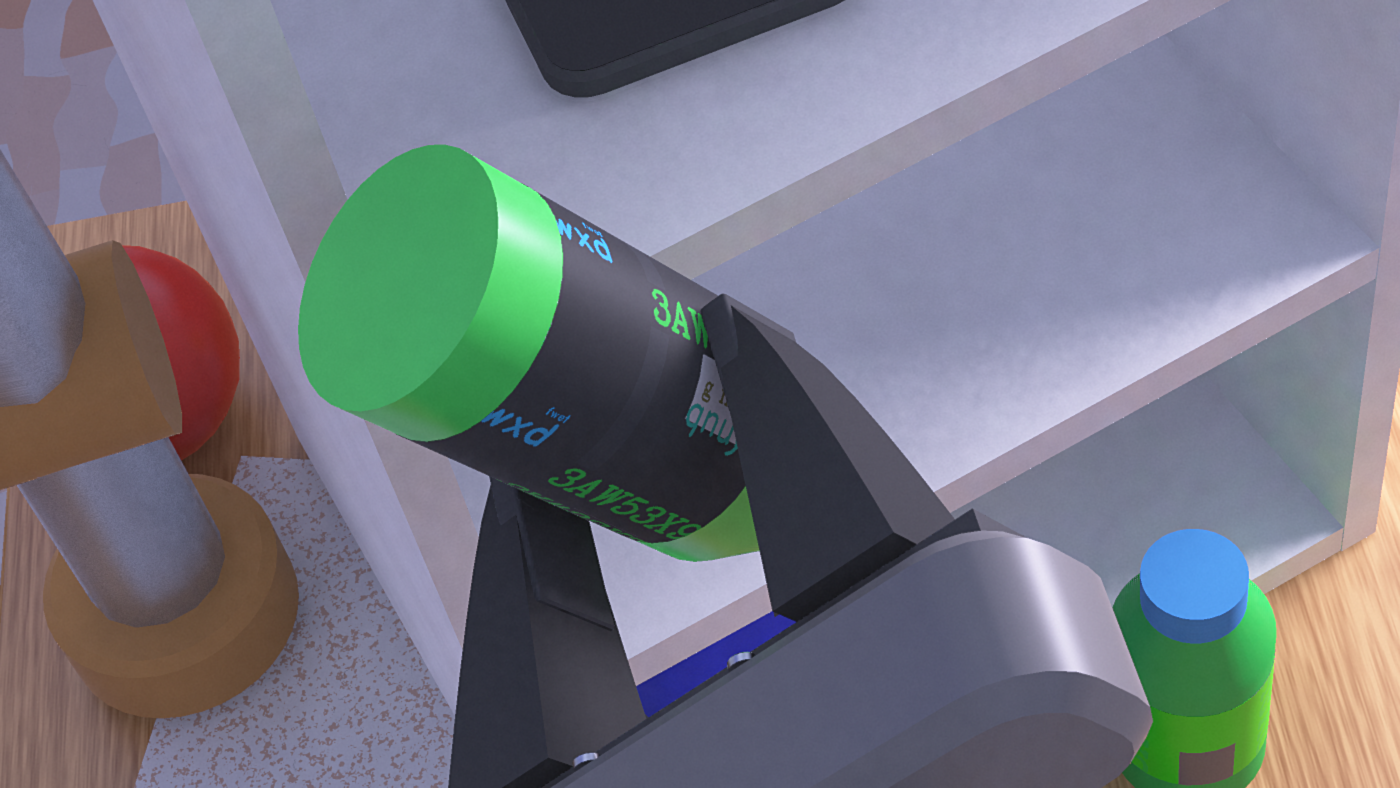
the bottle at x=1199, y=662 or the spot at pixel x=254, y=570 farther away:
the spot at pixel x=254, y=570
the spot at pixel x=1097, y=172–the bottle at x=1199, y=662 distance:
14.2 cm
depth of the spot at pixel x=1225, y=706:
70.3 cm
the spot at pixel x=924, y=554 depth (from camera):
36.5 cm
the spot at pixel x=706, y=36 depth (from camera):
54.9 cm
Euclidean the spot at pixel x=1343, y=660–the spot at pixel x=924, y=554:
44.7 cm
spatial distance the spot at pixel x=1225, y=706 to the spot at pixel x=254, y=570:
31.7 cm
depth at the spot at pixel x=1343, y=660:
77.4 cm
